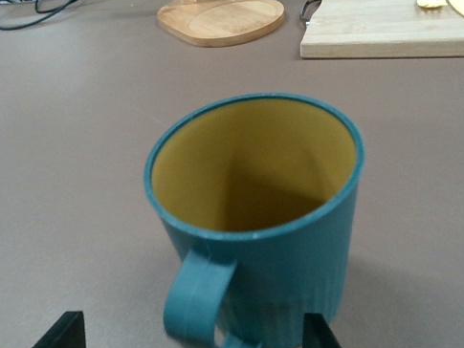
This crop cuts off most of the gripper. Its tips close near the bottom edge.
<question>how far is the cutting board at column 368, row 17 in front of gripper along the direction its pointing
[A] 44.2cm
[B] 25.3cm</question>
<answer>B</answer>
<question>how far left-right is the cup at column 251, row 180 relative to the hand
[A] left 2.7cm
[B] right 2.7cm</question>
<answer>B</answer>
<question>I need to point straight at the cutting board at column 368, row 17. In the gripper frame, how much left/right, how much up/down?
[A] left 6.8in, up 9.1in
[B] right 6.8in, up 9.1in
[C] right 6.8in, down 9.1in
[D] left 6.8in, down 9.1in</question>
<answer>B</answer>
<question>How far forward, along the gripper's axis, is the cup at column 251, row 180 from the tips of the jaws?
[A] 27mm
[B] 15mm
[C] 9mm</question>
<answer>A</answer>
